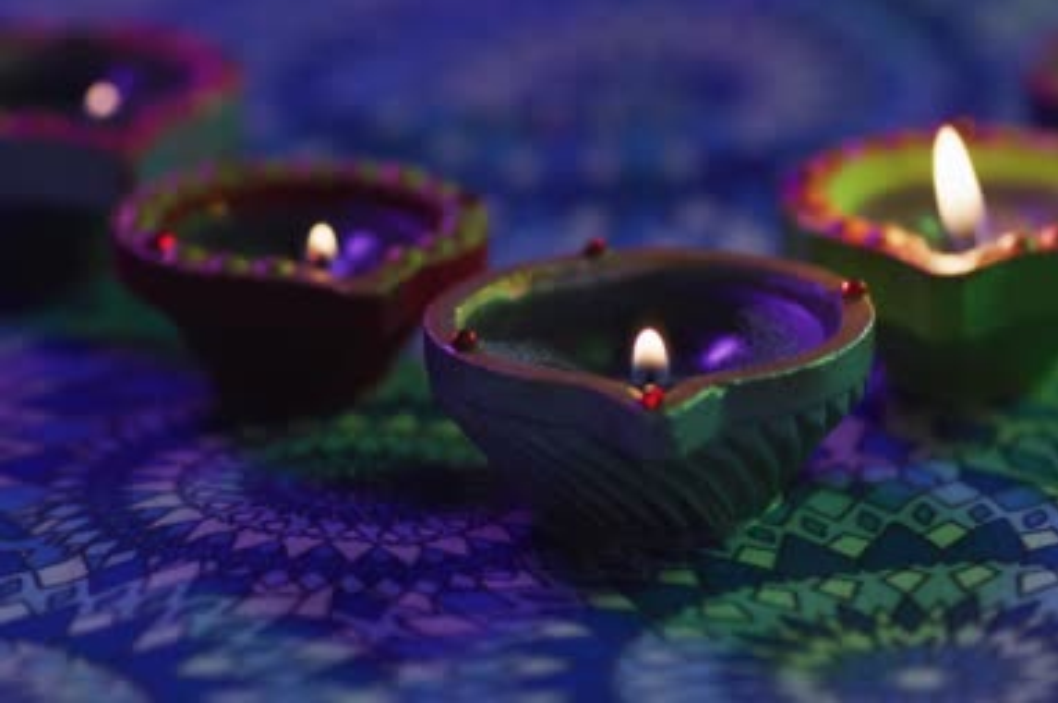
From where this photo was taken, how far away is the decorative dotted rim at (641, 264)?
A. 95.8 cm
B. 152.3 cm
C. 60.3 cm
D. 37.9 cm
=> C.
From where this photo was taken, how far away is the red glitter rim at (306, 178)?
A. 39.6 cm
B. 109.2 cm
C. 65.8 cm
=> C.
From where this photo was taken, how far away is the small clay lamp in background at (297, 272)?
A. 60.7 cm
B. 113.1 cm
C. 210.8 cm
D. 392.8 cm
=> A.
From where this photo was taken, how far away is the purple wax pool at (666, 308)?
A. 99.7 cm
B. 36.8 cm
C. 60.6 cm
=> C.
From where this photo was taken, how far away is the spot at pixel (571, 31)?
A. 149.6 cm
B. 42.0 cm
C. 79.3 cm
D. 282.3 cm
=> C.
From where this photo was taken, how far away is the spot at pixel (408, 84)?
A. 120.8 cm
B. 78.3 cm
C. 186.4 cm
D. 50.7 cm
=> B.
